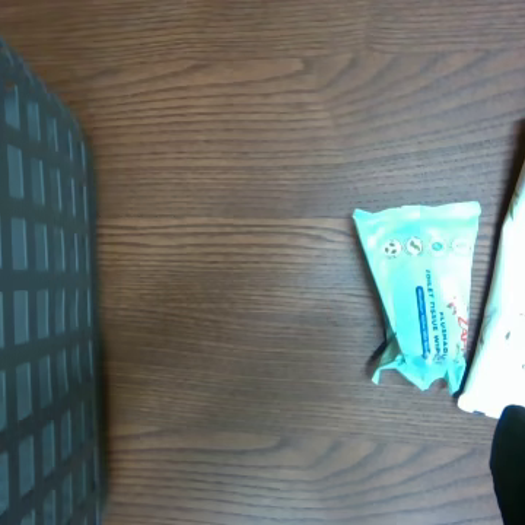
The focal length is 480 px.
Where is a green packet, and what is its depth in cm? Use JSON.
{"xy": [416, 238], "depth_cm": 32.4}
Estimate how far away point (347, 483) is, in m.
0.345
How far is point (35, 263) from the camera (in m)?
0.261
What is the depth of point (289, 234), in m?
0.356
